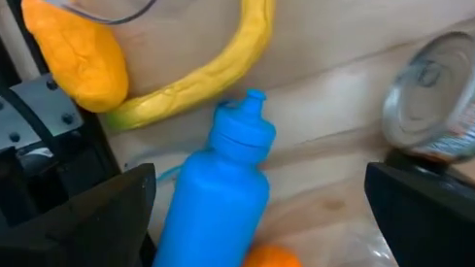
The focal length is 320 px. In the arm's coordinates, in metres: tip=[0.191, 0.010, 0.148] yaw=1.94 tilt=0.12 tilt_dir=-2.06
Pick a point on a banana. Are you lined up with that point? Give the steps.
Banana: pixel (211, 64)
Going straight down, the gripper lands at: (262, 102)
Gap right in the image ≈ -0.039 m
Gap up in the image ≈ 0.027 m
Image right, in the arm's axes = (cos(yaw), sin(yaw)) = (cos(1.94), sin(1.94)) = (-0.361, 0.933)
Image up, in the arm's axes = (-sin(yaw), cos(yaw)) = (-0.933, -0.361)
Move = gap right × image right + gap up × image up = -0.039 × (-0.361, 0.933) + 0.027 × (-0.933, -0.361) = (-0.011, -0.046) m
New position = tip + move = (0.191, 0.010) + (-0.011, -0.046) = (0.180, -0.036) m
Distance to move = √((-0.011)² + (-0.046)²) = 0.047 m
Lined up (within 0.02 m)? 0.047 ≥ 0.02, so no
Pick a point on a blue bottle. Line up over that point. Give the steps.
Blue bottle: pixel (216, 204)
Going straight down, the gripper lands at: (262, 102)
Gap right in the image ≈ -0.032 m
Gap up in the image ≈ -0.070 m
Image right, in the arm's axes = (cos(yaw), sin(yaw)) = (cos(1.94), sin(1.94)) = (-0.361, 0.933)
Image up, in the arm's axes = (-sin(yaw), cos(yaw)) = (-0.933, -0.361)
Move = gap right × image right + gap up × image up = -0.032 × (-0.361, 0.933) + (-0.070) × (-0.933, -0.361) = (0.077, -0.005) m
New position = tip + move = (0.191, 0.010) + (0.077, -0.005) = (0.268, 0.005) m
Distance to move = √(0.077² + (-0.005)²) = 0.077 m
Lined up already (within 0.02 m)? 0.077 ≥ 0.02, so no
